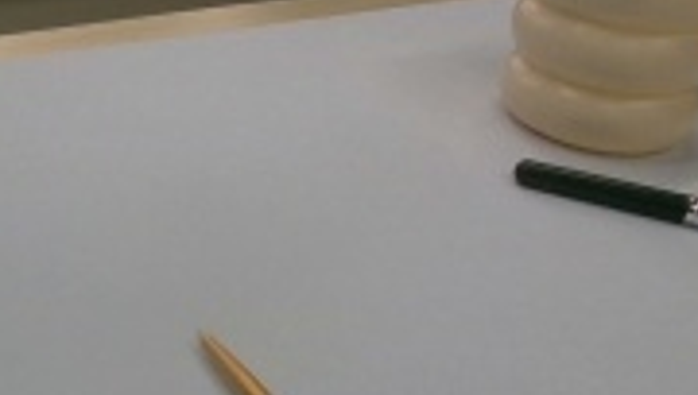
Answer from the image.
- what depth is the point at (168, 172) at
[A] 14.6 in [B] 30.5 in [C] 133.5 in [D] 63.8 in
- [A] 14.6 in
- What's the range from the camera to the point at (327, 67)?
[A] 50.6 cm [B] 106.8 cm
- [A] 50.6 cm
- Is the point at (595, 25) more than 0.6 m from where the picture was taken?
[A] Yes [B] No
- [B] No
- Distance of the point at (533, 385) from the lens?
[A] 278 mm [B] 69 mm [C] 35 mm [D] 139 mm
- [A] 278 mm
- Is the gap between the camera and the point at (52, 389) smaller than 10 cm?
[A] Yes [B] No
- [B] No
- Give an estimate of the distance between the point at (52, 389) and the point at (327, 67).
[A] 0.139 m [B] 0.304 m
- [B] 0.304 m
